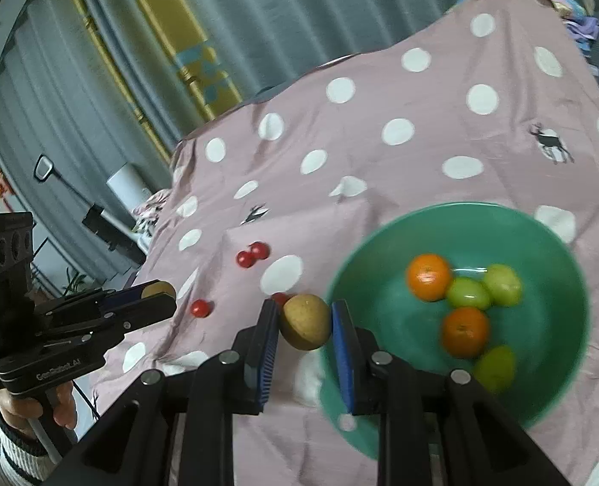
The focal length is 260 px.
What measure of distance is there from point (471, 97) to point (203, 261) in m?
0.608

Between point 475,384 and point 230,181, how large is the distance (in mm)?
730

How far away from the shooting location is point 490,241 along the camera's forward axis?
0.195 metres

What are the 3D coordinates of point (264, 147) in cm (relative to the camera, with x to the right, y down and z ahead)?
(-9.3, -24.9, 64.8)

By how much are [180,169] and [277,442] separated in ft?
2.534

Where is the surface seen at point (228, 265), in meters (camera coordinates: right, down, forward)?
(-0.122, 0.039, 0.439)

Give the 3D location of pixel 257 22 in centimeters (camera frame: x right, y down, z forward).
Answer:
(-17.2, -85.3, 73.9)

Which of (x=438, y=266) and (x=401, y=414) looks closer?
(x=401, y=414)

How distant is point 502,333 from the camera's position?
16.5 centimetres

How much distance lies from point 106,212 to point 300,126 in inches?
50.85

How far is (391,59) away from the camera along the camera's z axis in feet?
1.540

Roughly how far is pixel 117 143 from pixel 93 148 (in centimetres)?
24.1

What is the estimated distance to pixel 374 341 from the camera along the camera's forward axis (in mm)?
89

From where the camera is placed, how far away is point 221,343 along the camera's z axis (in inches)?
12.79

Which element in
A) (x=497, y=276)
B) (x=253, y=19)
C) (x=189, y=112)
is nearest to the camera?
(x=497, y=276)

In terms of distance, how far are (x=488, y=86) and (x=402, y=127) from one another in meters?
0.214

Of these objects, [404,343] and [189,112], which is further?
[189,112]

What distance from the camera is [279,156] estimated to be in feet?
2.114

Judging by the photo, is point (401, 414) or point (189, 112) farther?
point (189, 112)

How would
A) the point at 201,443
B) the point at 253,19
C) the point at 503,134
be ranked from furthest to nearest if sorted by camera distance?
the point at 253,19 → the point at 503,134 → the point at 201,443

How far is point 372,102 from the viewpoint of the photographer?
0.509m

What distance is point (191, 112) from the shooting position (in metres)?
1.026

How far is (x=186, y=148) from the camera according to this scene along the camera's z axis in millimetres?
717
